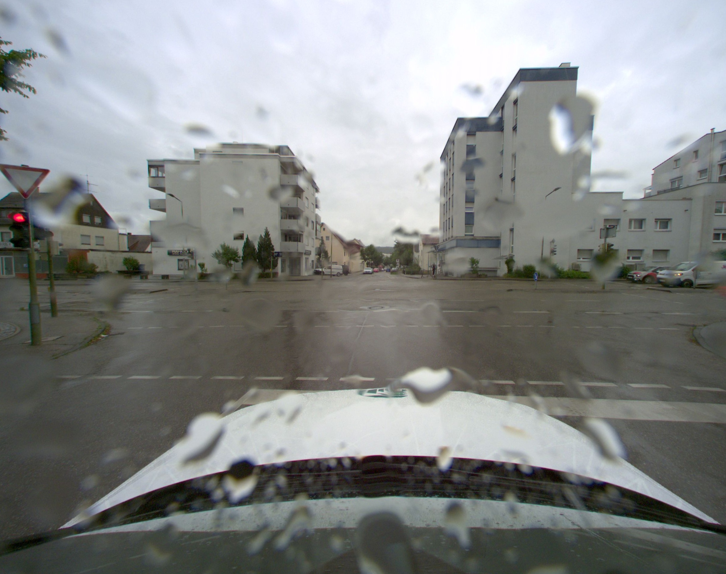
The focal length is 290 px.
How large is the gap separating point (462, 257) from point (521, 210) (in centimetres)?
880

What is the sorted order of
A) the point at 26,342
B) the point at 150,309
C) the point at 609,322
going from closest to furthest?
the point at 26,342, the point at 609,322, the point at 150,309

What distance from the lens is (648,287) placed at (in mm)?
19549

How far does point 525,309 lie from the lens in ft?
41.6

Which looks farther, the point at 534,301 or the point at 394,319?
the point at 534,301

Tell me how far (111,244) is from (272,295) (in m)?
39.4

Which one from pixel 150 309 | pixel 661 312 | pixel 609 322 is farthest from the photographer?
pixel 150 309

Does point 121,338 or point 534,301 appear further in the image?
point 534,301

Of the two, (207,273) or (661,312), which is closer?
(661,312)

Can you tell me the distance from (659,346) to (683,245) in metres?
36.3

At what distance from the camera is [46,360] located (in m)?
6.40

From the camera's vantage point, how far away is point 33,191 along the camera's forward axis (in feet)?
23.9

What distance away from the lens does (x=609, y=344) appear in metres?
6.51

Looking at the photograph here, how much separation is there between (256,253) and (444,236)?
28.3 metres

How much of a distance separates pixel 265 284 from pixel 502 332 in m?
22.5

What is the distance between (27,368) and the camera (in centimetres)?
581

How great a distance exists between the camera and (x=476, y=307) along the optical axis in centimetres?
1339

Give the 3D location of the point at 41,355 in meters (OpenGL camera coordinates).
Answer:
(-6.87, -1.44, -6.73)

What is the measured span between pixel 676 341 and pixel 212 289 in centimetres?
2439

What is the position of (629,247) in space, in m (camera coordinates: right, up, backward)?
(28.70, 4.21, -29.85)

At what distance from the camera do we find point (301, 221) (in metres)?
38.0

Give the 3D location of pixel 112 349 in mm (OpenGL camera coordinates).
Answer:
(-5733, -1397, -7125)

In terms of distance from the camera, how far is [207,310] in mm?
13779
